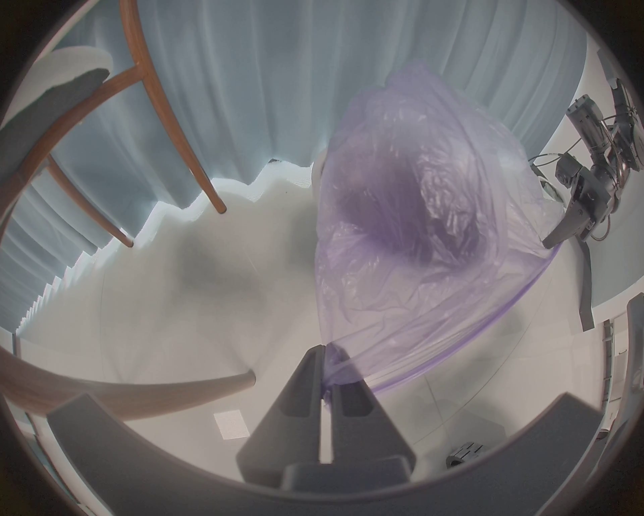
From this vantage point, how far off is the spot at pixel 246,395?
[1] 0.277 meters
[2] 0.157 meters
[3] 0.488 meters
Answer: [1] 0.277 meters
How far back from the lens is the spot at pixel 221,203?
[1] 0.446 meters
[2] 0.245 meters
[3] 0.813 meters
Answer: [1] 0.446 meters
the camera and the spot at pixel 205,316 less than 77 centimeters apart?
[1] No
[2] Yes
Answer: [2] Yes
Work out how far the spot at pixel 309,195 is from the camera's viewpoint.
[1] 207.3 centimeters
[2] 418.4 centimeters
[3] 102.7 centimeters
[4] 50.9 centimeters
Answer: [4] 50.9 centimeters
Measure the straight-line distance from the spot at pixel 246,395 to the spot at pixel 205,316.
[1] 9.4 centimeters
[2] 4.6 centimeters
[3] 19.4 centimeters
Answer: [3] 19.4 centimeters
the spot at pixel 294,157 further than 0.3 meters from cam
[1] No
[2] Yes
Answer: [2] Yes
